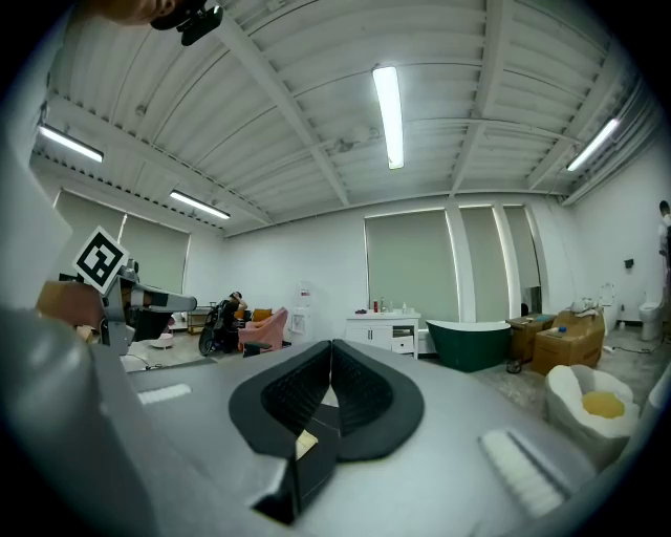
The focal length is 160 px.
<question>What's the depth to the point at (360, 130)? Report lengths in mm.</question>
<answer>1214 millimeters.</answer>
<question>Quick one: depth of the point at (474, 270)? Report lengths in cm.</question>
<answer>205.0 centimeters.</answer>
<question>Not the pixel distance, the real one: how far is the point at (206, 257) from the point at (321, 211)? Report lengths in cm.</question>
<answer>329.1 centimeters.</answer>
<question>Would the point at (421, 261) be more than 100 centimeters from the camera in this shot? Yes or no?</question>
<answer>Yes.</answer>
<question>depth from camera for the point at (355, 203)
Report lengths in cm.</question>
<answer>267.1 centimeters.</answer>
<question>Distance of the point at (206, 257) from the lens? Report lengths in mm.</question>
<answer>3551 millimeters.</answer>
